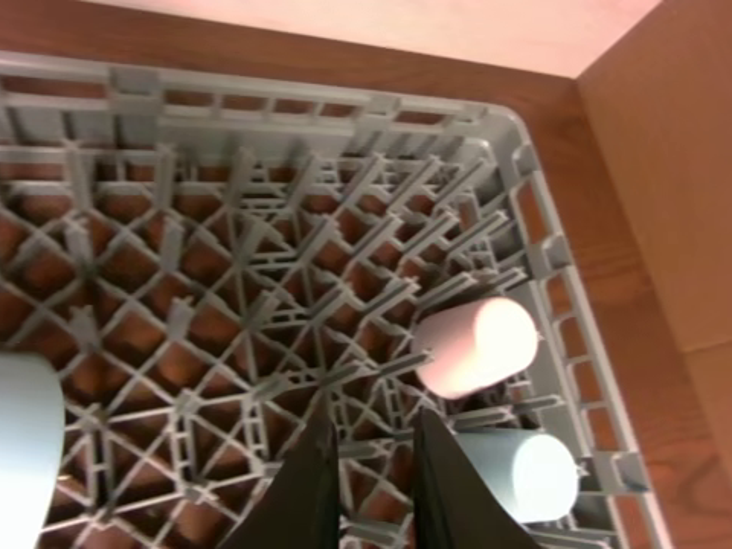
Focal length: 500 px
How far is the point at (410,148) from the point at (202,124) (centimetres)? Just the number.
19.9
Compared with the point at (202,124), is the point at (101,412) closer to the camera?
yes
Where along the depth axis is the point at (296,115), counting from the camera (centimetres)? Just the number.
40.9
Find the depth of the point at (9,282). Report lengths in centimetres. Just the number.
33.4
What is the depth value of the point at (159,363) (centimetres)? Just the number.
35.8
Can you estimate how far the point at (715,255) is from the point at (159,363) (centimetres)? Just the number.
59.2
In this photo, does the point at (715,255) lie less than 90 cm from the point the shot was taken from?
yes
What's the camera depth reading for the point at (410,148) (centimetres)? Just the number.
48.5
